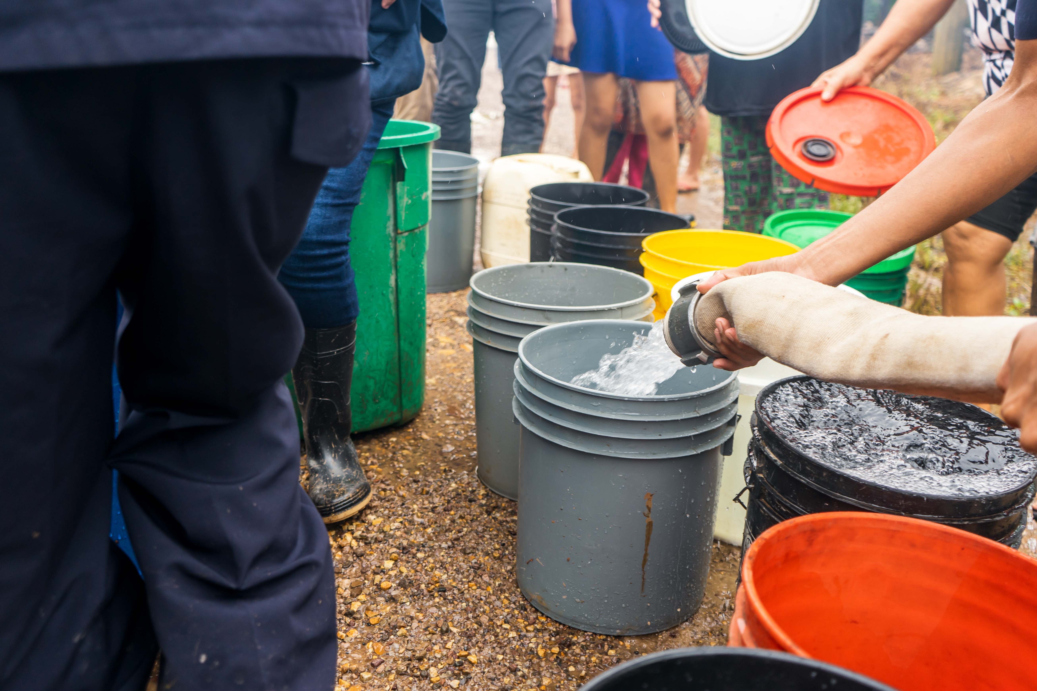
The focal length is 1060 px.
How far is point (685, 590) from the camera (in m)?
1.56
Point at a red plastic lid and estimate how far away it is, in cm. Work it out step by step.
Position in the image: (848, 140)
Opposite edges: (767, 134), (935, 144)
Apparent size = sqrt((935 - 767)**2 + (144 - 134)**2) = 168 px
Real size ~ 32.2 cm
Distance from the camera = focal length * real size / apparent size = 1060 * 32.2 / 168 = 203.2 cm
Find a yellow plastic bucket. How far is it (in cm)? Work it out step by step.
Position in the image: (702, 255)
Opposite edges: (642, 265), (793, 244)
Apparent size = sqrt((793 - 642)**2 + (265 - 244)**2) = 152 px
Real size ~ 28.7 cm
Distance from the camera = focal length * real size / apparent size = 1060 * 28.7 / 152 = 200.1 cm
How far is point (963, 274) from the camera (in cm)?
204.0
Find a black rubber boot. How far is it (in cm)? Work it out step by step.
Position in the image: (331, 423)
Opposite edges: (323, 330), (339, 520)
Apparent size = sqrt((339 - 323)**2 + (520 - 330)**2) = 191 px
Real size ~ 30.7 cm
Distance from the camera = focal length * real size / apparent size = 1060 * 30.7 / 191 = 170.4 cm
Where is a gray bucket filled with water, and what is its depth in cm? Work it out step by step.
Position in the image: (615, 482)
Opposite edges: (602, 320), (624, 634)
Apparent size = sqrt((624 - 602)**2 + (634 - 320)**2) = 315 px
Real size ~ 45.0 cm
Distance from the camera = focal length * real size / apparent size = 1060 * 45.0 / 315 = 151.4 cm
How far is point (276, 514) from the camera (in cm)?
105.0
